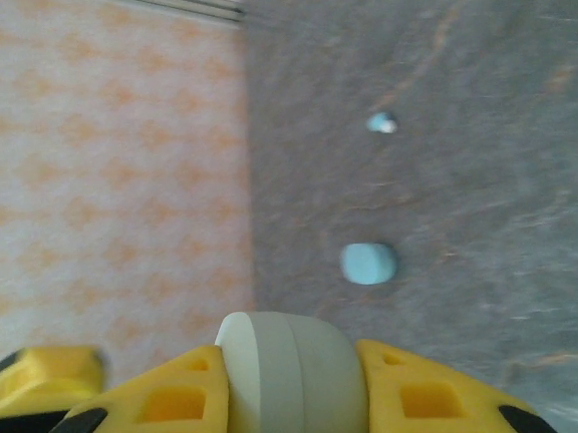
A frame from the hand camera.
- Am I right that the surface at (273,348) is closer to the camera than the surface at (402,300), or not? (yes/no)
- yes
- depth of the surface at (169,254)
- 74.6 cm
- What distance separates the surface at (244,297) from the surface at (273,348)?
- 75.4 cm
- The surface at (32,207) is it farther from camera than the surface at (502,131)? (yes/no)
- yes
